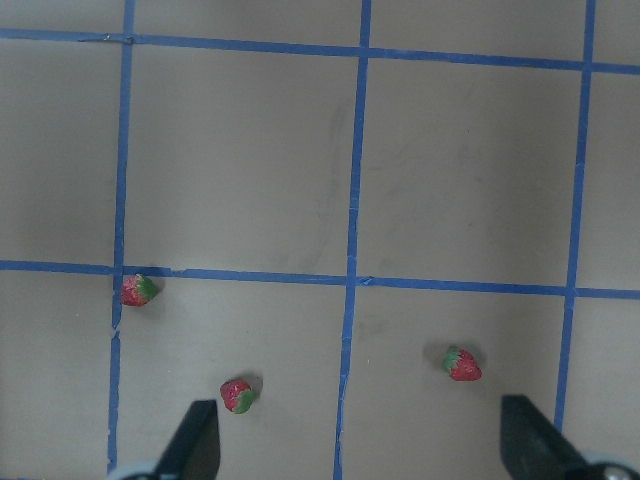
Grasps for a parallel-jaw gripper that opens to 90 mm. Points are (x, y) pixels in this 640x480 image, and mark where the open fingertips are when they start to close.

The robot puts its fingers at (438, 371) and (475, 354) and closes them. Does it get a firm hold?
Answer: Yes

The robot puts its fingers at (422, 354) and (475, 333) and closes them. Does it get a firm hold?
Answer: No

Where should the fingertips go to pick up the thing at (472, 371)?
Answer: [[440, 379], [475, 344]]

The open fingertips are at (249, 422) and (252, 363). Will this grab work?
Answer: Yes

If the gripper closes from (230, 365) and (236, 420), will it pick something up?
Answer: Yes

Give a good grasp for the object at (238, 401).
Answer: [[212, 382], [262, 402]]

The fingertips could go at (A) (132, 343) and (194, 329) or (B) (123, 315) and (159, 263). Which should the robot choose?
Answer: B

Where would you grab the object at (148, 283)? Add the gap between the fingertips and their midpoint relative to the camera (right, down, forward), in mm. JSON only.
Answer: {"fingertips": [[131, 266], [152, 312]], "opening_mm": 52, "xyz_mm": [-185, 48, 478]}

